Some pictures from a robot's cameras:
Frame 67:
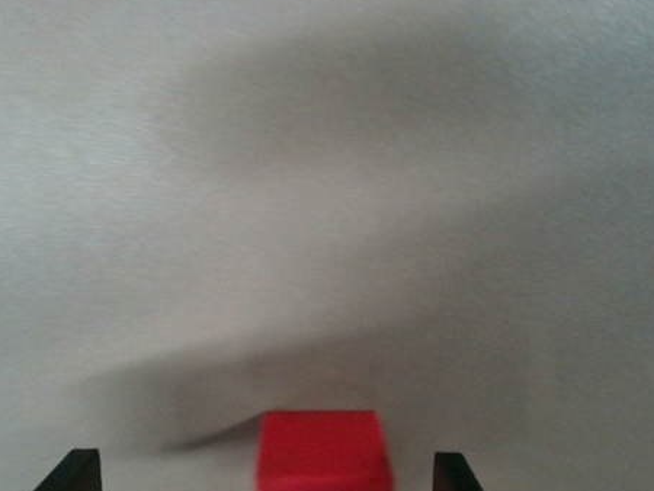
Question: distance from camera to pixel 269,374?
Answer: 0.156m.

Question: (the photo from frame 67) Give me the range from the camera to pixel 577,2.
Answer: 0.140m.

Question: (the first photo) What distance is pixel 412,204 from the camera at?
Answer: 0.148m.

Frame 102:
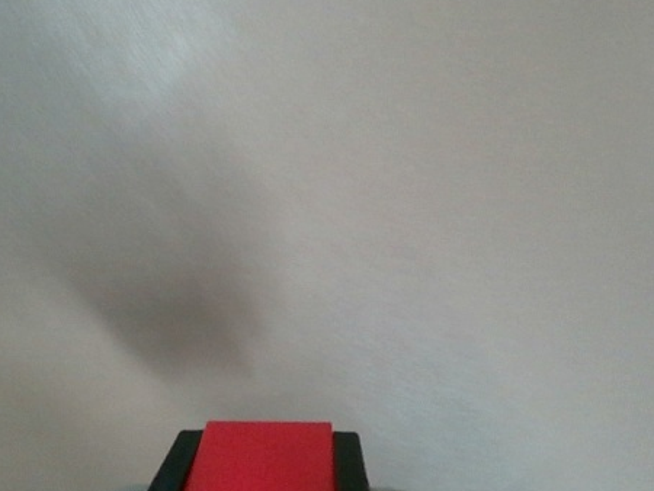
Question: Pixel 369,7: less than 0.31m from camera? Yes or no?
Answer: Yes.

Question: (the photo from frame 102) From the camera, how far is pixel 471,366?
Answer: 0.230m.

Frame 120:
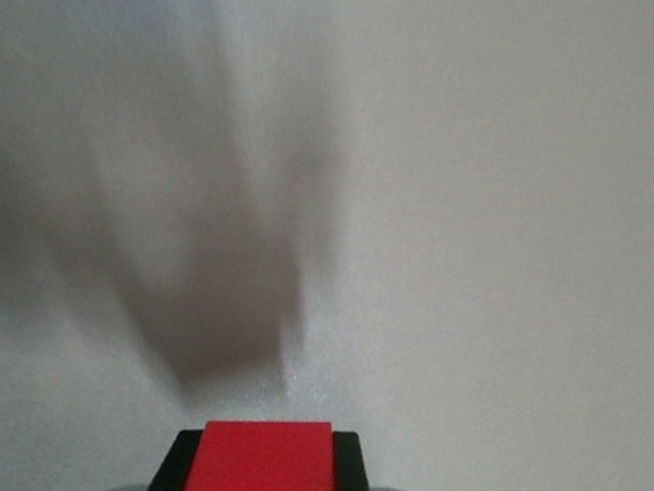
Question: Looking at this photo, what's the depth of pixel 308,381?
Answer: 0.204m.

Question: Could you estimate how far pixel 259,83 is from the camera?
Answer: 0.167m.

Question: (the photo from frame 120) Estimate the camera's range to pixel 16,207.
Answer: 0.162m.

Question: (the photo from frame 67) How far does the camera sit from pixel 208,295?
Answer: 0.150m.

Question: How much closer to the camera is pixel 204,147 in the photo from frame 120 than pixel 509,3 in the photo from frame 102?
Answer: 0.047m.

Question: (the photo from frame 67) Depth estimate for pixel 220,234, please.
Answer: 0.148m.

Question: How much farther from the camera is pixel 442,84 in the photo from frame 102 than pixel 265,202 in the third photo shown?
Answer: 0.037m.

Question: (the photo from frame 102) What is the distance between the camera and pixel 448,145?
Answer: 0.219m.

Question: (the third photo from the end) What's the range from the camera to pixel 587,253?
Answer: 0.151m.

